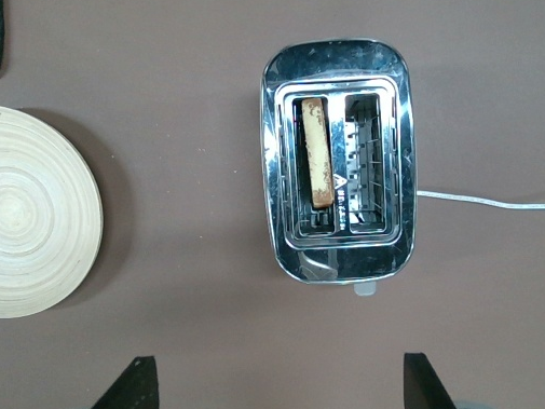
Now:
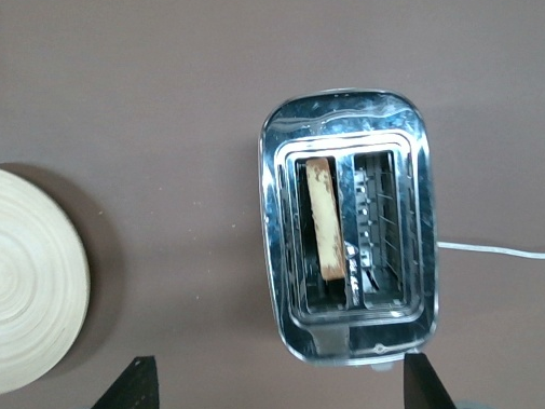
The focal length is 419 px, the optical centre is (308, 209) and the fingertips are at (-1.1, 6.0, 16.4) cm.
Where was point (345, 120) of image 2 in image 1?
[338, 65]
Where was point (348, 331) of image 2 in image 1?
[335, 253]
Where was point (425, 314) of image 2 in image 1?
[403, 238]
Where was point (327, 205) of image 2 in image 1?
[319, 135]
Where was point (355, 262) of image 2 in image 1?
[343, 192]
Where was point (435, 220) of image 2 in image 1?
[415, 157]
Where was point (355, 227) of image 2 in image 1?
[344, 162]
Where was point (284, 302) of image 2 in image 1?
[279, 226]
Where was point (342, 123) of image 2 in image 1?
[335, 68]
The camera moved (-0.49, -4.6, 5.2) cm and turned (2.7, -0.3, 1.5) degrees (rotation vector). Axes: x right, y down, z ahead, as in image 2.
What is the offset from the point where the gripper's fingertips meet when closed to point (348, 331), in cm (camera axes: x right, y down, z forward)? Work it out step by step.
Same point in image 1: (335, 253)
Lens distortion: small
Without the rotation = (335, 253) rotated by (-2.7, 0.3, -1.5) degrees = (339, 272)
Parallax in y = 272 - 331 = -59 px
Pixels from centre = 272 - 209 = 63 px
Depth = (focal length * move down - pixels from centre * move ahead) / parallax = (419 * (-4.6) - 63 * 5.2) / (-59) = (-1927.4 - 327.6) / (-59) = -2255 / (-59) = 38.2 cm
Right of the camera = (x - centre x) * depth / focal length = (348 - 308) * 38.2 / 419 = 3.6 cm
Down from the camera = (y - centre y) * depth / focal length = (331 - 209) * 38.2 / 419 = 11.1 cm
Offset = (right, down, depth) - fingertips = (3.6, 11.1, 38.2) - (-1.1, 6.0, 16.4) = (4.7, 5.1, 21.8) cm
Between the fingers? no
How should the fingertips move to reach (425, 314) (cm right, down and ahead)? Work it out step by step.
Same point in image 1: (403, 238)
Lens distortion: small
Without the rotation = (403, 238) rotated by (-2.7, 0.3, -1.5) degrees = (407, 255)
Parallax in y = 255 - 314 = -59 px
Pixels from centre = 255 - 209 = 46 px
Depth = (focal length * move down - pixels from centre * move ahead) / parallax = (419 * (-4.6) - 46 * 5.2) / (-59) = (-1927.4 - 239.2) / (-59) = -2166.6 / (-59) = 36.7 cm
Right of the camera = (x - centre x) * depth / focal length = (425 - 308) * 36.7 / 419 = 10.2 cm
Down from the camera = (y - centre y) * depth / focal length = (314 - 209) * 36.7 / 419 = 9.2 cm
Offset = (right, down, depth) - fingertips = (10.2, 9.2, 36.7) - (-1.1, 6.0, 16.4) = (11.3, 3.2, 20.3) cm
Between the fingers? no
